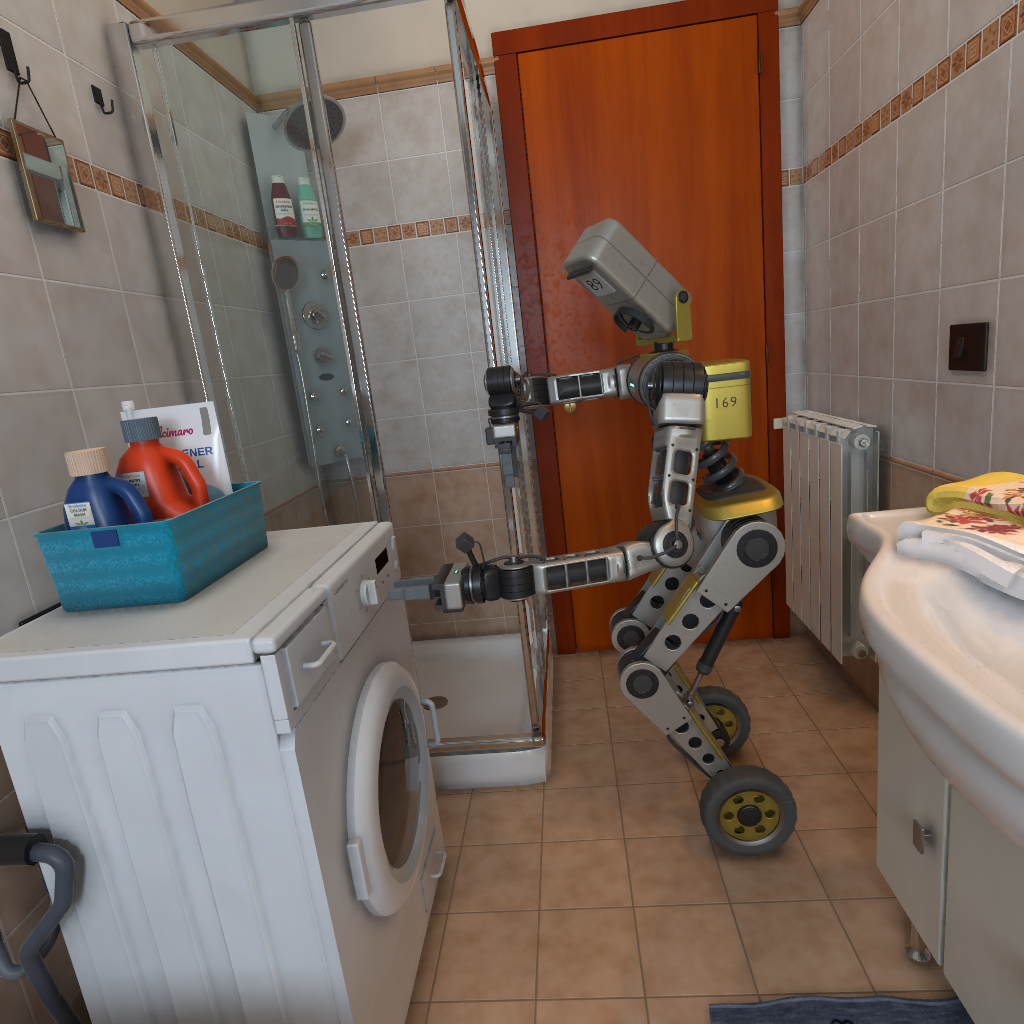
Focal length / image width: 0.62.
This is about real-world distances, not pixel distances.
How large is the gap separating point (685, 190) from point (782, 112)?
1.222 feet

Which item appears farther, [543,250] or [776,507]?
[543,250]

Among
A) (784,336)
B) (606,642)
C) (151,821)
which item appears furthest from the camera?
(606,642)

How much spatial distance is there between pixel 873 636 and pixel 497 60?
214.7 centimetres

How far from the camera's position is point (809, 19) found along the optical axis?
1962 millimetres

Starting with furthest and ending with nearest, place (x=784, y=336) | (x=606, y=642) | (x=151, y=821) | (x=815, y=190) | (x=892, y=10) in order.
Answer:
(x=606, y=642) > (x=784, y=336) > (x=815, y=190) > (x=892, y=10) > (x=151, y=821)

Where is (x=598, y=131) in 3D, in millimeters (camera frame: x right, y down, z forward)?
(282, -1241, 2123)

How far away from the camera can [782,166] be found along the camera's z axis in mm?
2121

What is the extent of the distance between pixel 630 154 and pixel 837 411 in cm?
106.7

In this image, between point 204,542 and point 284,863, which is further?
point 204,542

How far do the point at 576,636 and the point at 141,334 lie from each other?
1.77 meters

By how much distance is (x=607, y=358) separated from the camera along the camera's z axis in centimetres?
228.9

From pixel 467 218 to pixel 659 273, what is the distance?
1.14 m

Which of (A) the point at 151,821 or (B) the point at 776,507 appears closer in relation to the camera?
(A) the point at 151,821

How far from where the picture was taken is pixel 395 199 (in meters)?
2.23

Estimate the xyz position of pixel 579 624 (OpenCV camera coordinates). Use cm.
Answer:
(26.2, 43.7, 253.2)

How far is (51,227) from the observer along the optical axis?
4.059 feet

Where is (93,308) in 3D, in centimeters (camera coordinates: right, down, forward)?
(-85.4, -41.5, 132.9)

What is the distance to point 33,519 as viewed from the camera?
3.716ft

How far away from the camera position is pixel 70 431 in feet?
4.05

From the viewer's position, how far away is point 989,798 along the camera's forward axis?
1.838 ft

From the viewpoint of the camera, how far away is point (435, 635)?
8.537ft

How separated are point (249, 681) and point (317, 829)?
0.777 feet
